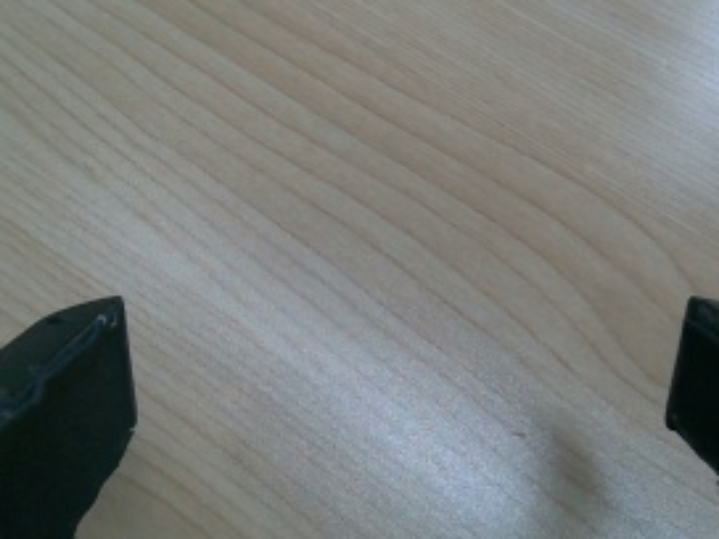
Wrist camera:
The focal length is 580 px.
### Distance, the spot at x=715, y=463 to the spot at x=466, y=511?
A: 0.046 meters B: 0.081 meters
A

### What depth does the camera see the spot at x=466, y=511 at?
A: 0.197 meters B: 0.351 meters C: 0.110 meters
C

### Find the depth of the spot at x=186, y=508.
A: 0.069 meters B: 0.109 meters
B

